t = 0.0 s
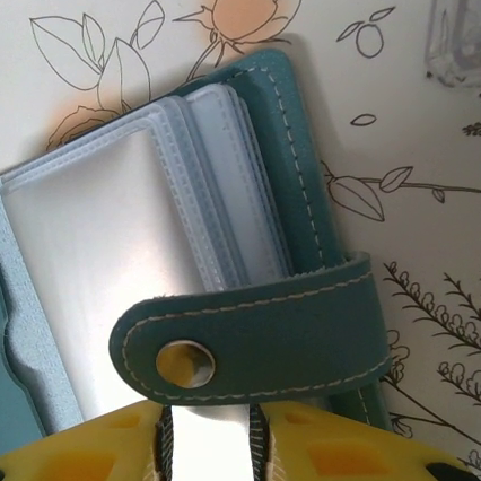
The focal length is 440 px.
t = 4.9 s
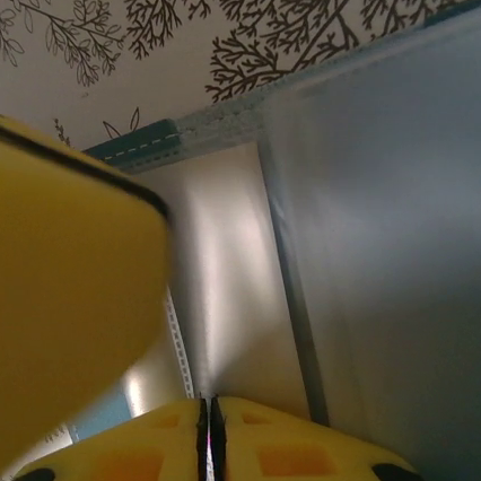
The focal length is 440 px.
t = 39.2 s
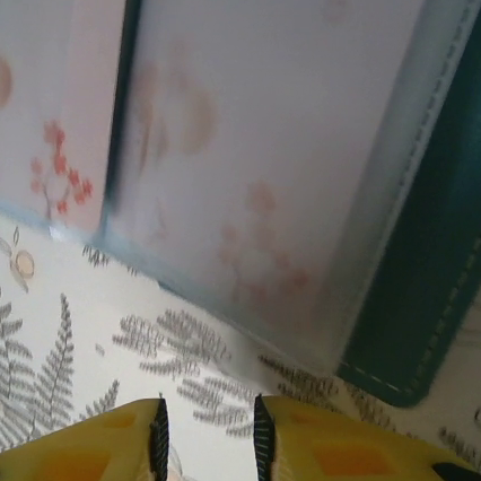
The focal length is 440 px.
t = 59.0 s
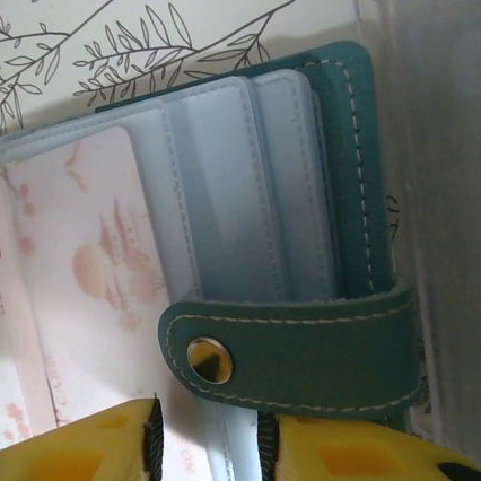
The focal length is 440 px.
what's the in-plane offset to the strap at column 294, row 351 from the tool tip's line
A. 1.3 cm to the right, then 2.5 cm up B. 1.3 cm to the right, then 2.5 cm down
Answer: A.
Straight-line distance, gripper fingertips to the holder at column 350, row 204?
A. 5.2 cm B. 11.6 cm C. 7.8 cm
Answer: A.
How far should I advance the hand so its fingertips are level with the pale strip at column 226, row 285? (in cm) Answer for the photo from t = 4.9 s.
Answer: 0.6 cm
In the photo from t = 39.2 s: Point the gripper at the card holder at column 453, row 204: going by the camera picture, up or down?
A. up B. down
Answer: A.
